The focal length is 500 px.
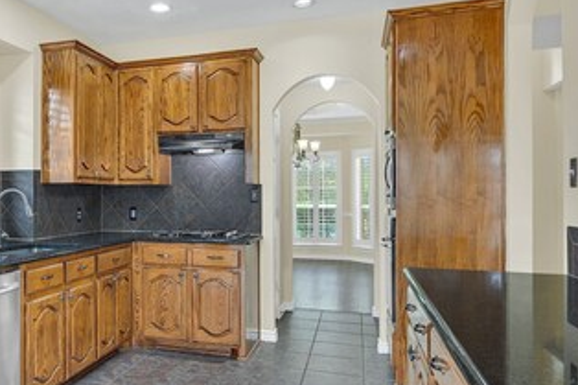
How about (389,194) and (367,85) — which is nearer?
(389,194)

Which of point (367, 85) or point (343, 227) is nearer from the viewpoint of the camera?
point (367, 85)

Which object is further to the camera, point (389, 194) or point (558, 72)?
point (558, 72)

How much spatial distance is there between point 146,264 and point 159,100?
1.38 m

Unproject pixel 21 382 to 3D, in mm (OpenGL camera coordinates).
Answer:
(-1459, -1042, -2499)

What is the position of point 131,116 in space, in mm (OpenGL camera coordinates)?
(-1373, 654, -4178)

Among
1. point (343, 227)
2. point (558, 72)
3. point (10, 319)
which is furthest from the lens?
point (343, 227)

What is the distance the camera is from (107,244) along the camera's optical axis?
346 cm

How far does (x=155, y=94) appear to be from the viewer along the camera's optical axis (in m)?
4.14

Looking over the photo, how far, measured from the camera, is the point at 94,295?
3279mm

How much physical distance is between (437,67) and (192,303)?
232 centimetres

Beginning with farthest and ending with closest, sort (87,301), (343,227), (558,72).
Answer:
(343,227), (558,72), (87,301)

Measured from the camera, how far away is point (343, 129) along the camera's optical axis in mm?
10070

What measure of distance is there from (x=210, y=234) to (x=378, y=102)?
1.73m

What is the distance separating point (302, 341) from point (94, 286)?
191cm

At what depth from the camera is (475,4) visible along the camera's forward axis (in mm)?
3353

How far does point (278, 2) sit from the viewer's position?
3.88 meters

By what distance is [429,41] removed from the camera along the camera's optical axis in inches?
133

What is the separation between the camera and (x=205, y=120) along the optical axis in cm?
409

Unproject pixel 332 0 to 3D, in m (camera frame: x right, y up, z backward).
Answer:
(0.28, 1.43, -3.94)

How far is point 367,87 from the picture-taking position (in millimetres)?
4330

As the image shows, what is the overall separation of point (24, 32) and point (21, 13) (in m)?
0.13

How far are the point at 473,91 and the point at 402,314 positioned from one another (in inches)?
56.0
